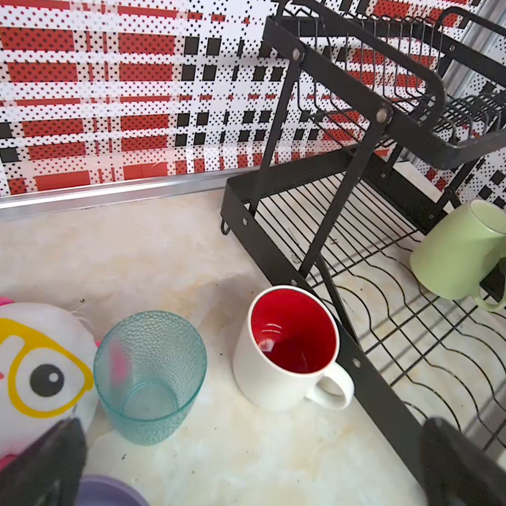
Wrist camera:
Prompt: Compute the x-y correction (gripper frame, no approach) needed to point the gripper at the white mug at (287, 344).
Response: right: 4.1 cm; down: 17.4 cm

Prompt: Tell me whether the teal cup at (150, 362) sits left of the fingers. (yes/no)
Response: yes

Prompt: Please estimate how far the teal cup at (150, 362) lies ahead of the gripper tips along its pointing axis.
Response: 17.3 cm

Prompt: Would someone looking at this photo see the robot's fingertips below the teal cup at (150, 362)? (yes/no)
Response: yes

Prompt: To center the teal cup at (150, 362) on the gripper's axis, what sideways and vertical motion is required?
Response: left: 8.8 cm; down: 14.8 cm

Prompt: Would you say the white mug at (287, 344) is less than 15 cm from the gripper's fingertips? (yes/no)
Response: no

